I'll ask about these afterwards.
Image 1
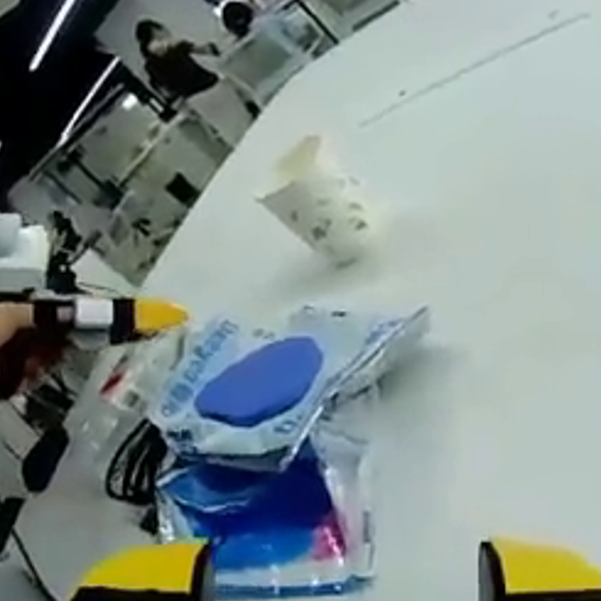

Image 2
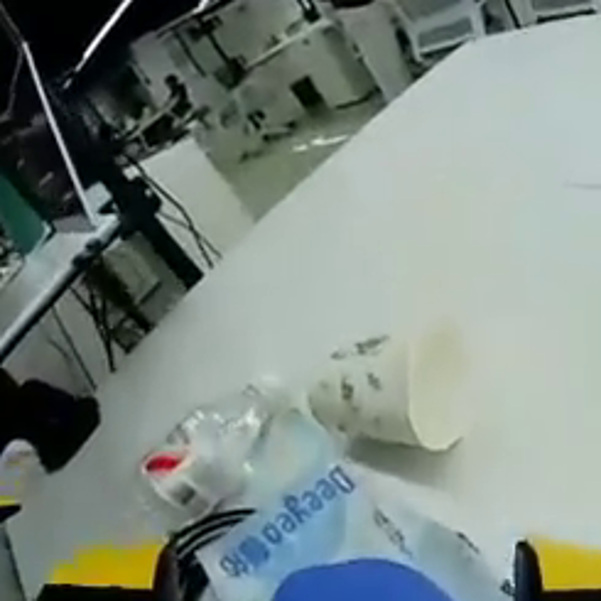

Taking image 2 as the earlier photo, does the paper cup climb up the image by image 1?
Yes
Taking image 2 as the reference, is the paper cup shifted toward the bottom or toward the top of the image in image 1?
Toward the top
